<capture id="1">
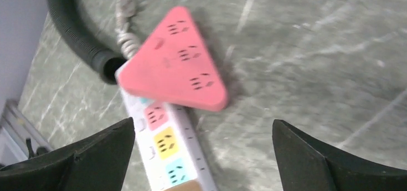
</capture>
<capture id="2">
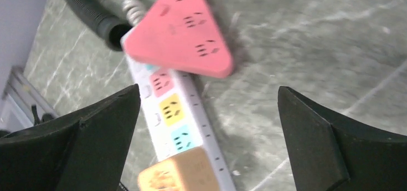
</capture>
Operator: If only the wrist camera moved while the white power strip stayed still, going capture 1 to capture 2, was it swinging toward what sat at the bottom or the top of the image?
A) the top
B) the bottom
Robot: B) the bottom
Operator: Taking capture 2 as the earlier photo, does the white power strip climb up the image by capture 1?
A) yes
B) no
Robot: B) no
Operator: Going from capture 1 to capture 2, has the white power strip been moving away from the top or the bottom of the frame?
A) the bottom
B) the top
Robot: A) the bottom
